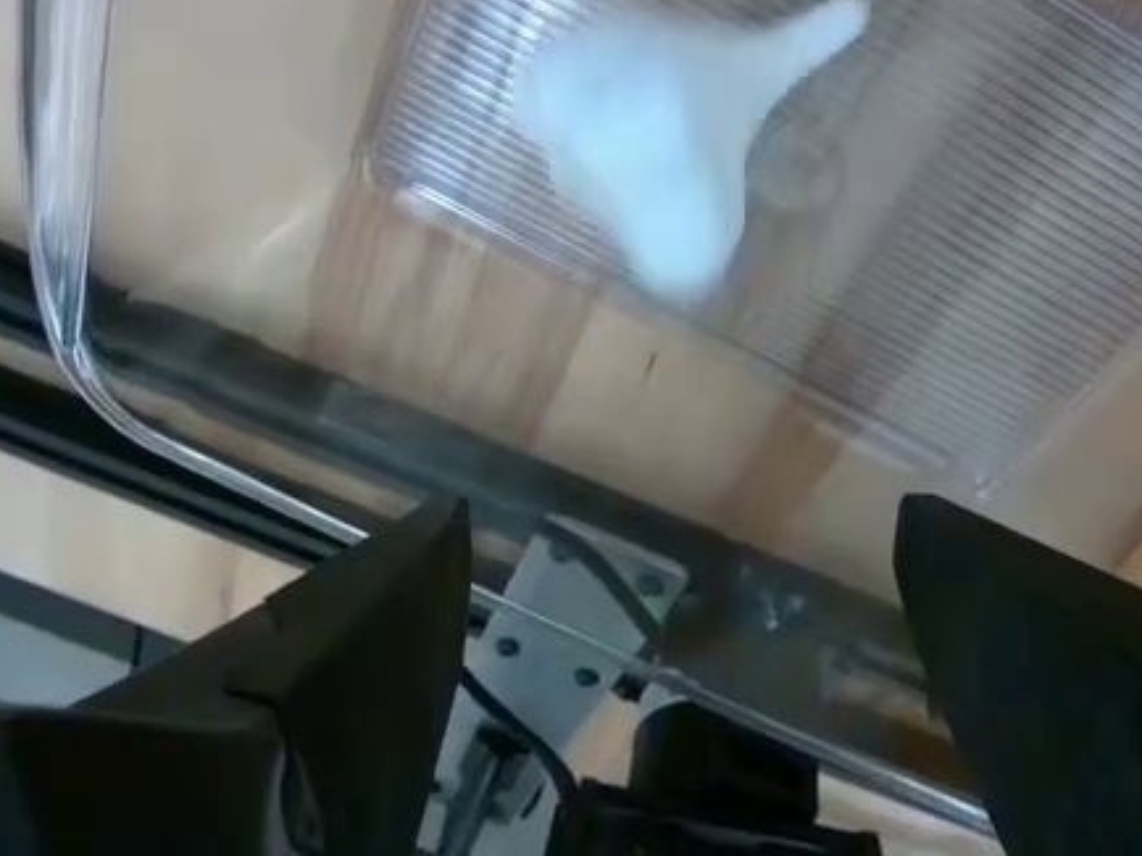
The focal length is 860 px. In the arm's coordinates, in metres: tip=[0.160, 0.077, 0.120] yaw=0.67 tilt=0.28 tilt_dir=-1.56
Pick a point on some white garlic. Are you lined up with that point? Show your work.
White garlic: pixel (664, 114)
Going straight down, the gripper lands at: (735, 192)
Gap right in the picture ≈ -0.019 m
Gap up in the picture ≈ 0.018 m
Picture right, in the arm's axes = (cos(yaw), sin(yaw)) = (cos(0.67), sin(0.67)) = (0.784, 0.621)
Picture up, in the arm's axes = (-sin(yaw), cos(yaw)) = (-0.621, 0.784)
Move = gap right × picture right + gap up × picture up = -0.019 × (0.784, 0.621) + 0.018 × (-0.621, 0.784) = (-0.026, 0.002) m
New position = tip + move = (0.160, 0.077) + (-0.026, 0.002) = (0.134, 0.079) m
Length of the move = √((-0.026)² + 0.002²) = 0.026 m
Lined up (within 0.02 m)? 0.026 ≥ 0.02, so no
